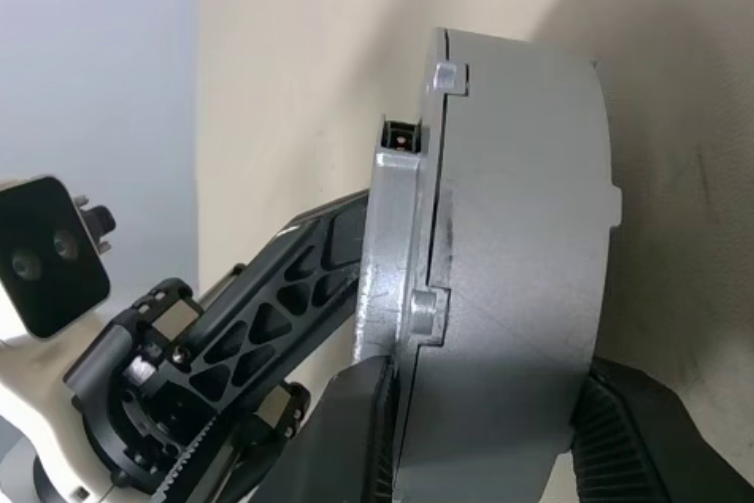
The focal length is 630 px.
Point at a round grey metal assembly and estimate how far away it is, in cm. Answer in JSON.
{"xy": [491, 222], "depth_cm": 8.5}
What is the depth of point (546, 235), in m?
0.084
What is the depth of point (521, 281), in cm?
8.4
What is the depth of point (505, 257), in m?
0.084
